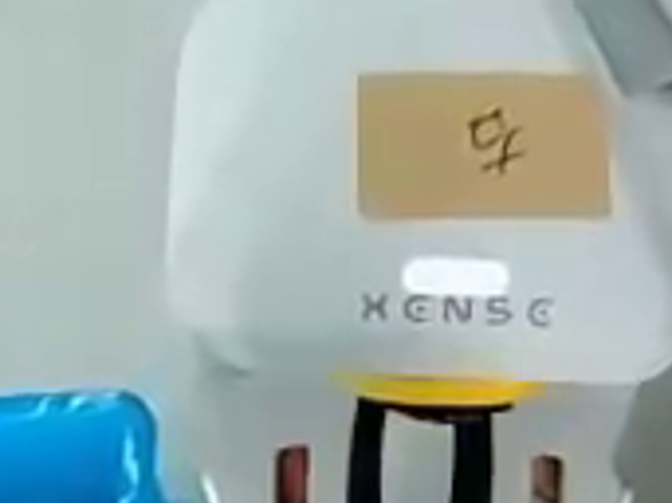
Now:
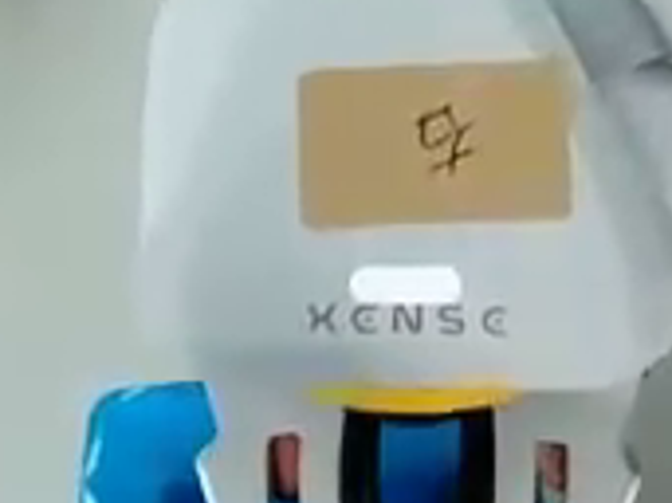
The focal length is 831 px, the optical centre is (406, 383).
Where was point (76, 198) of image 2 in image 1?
out of view
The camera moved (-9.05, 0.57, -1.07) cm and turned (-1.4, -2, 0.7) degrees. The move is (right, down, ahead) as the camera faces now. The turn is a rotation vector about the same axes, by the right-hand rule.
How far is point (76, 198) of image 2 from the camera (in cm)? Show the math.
Match in image 1: out of view, so can't triangulate
Depth by eye ≈ 34.3 cm
